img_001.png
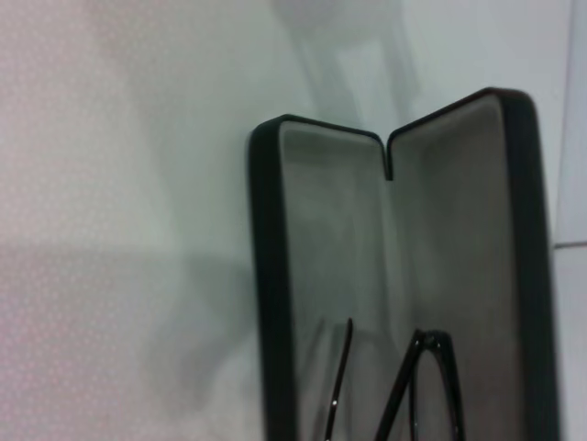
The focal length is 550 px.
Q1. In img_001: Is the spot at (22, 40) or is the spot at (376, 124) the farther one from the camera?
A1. spot at (376, 124)

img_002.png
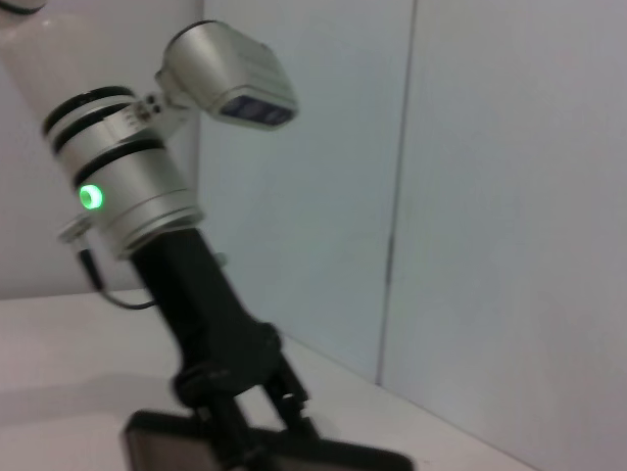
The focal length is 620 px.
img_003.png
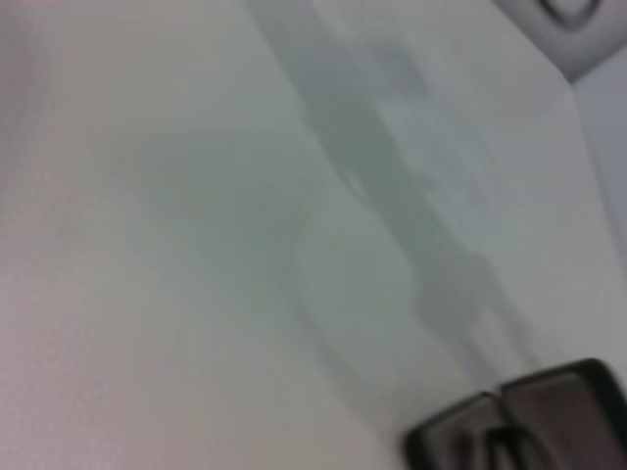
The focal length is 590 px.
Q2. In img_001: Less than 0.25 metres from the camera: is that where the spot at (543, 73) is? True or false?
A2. false

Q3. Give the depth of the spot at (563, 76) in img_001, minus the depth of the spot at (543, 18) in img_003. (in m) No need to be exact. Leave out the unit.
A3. -0.17

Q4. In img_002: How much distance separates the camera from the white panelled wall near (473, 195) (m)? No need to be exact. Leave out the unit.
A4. 0.51

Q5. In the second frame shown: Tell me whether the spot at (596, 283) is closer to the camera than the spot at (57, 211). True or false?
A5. true

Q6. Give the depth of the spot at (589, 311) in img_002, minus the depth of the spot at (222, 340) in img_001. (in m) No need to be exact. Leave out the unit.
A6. 0.25

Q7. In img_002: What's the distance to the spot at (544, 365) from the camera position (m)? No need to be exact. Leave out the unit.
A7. 0.47

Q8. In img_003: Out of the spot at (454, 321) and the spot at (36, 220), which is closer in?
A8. spot at (36, 220)

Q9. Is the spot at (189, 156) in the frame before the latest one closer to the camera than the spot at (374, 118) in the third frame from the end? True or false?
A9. false

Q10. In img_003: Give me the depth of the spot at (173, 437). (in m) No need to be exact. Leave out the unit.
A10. 0.20

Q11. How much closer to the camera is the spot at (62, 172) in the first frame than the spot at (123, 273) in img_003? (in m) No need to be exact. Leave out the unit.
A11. 0.06

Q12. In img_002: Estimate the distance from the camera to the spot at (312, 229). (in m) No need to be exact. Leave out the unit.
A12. 0.69

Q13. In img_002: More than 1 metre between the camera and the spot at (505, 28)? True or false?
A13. false

